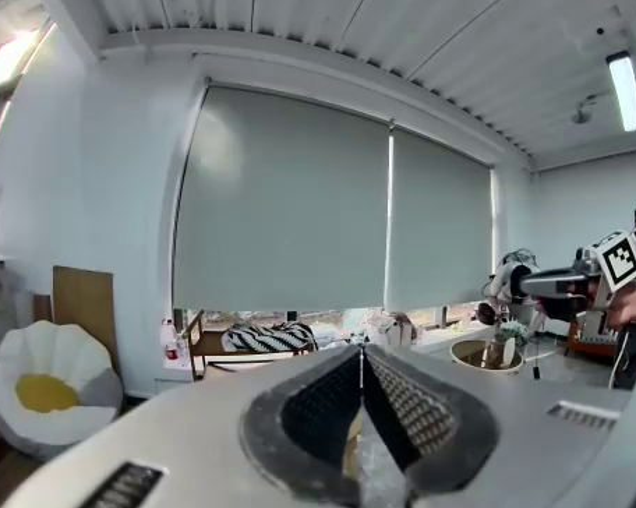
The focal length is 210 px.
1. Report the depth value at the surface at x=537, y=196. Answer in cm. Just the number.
223.6
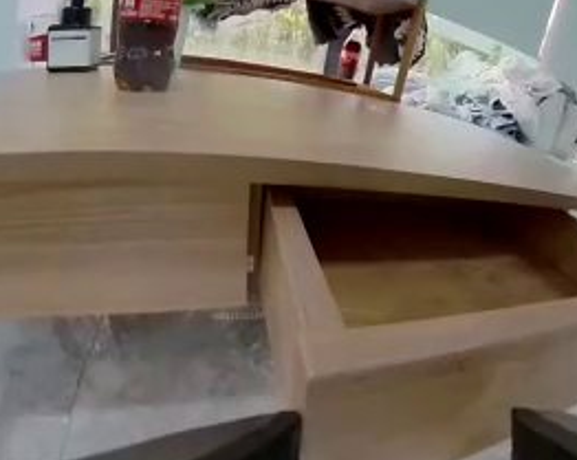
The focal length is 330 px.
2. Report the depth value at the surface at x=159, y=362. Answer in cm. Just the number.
59.9
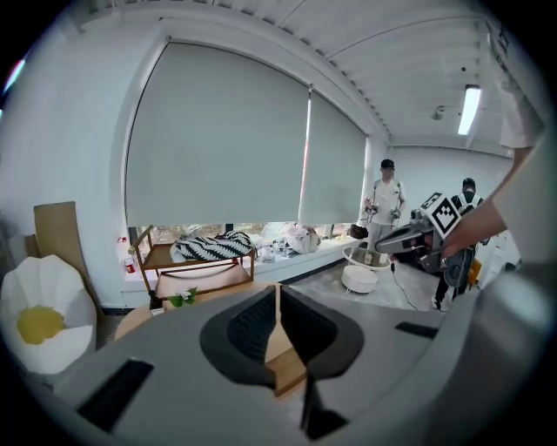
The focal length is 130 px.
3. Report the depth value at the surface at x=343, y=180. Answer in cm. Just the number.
198.3
